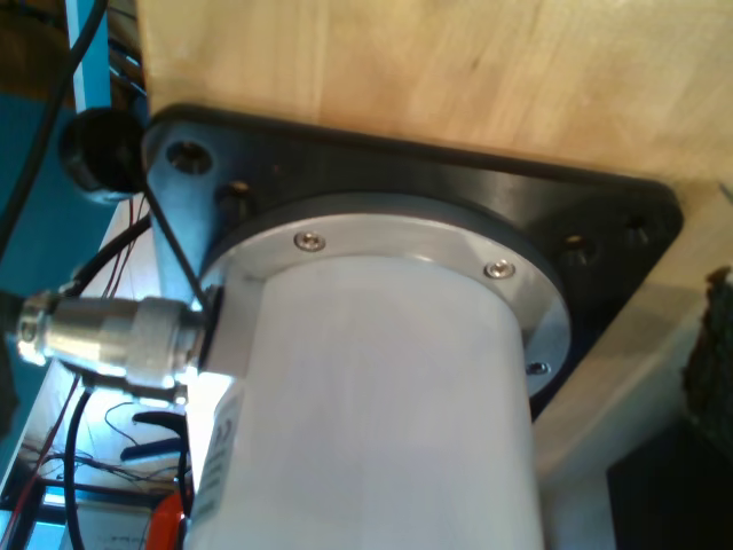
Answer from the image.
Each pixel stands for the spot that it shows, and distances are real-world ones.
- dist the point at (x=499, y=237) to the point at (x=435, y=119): 3.7 cm.
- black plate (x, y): (x=596, y=219)
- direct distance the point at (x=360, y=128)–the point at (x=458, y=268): 4.8 cm.
